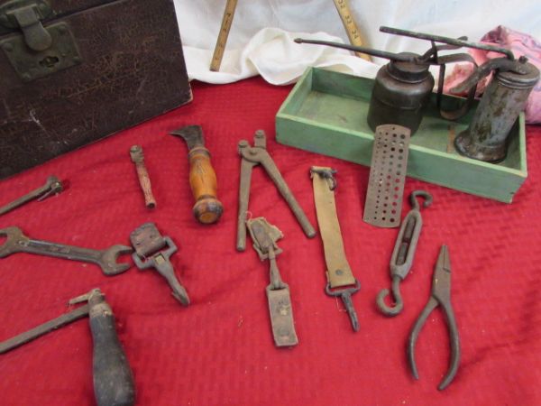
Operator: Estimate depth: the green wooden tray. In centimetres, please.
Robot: 75.7
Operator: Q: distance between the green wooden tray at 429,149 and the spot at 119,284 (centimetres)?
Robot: 43.4
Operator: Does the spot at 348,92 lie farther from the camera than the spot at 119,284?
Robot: yes
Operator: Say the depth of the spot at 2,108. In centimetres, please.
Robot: 74.2
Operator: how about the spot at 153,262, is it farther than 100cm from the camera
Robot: no
